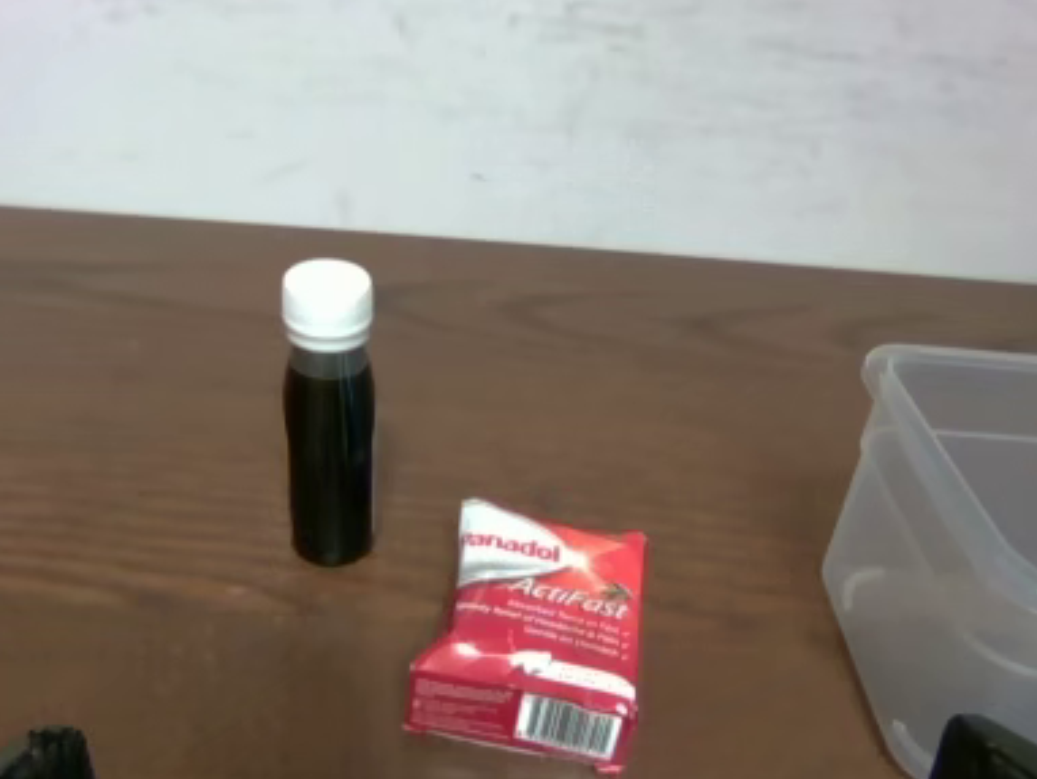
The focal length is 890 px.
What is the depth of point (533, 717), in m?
0.272
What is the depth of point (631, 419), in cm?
43.9
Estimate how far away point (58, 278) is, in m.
0.488
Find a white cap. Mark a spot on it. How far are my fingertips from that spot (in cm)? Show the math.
Where the fingertips would meet: pixel (481, 767), depth ~ 9.5 cm
White cap: pixel (327, 286), depth ~ 28.9 cm
Ahead = object depth - fingertip depth = 28.9 - 9.5 = 19.4 cm
Right of the fingertips ~ -5.3 cm
Down from the fingertips ~ -8.9 cm
Straight-line distance = sqrt(ahead**2 + right**2 + down**2) = sqrt(19.4**2 + (-5.3)**2 + (-8.9)**2) = 22.0 cm
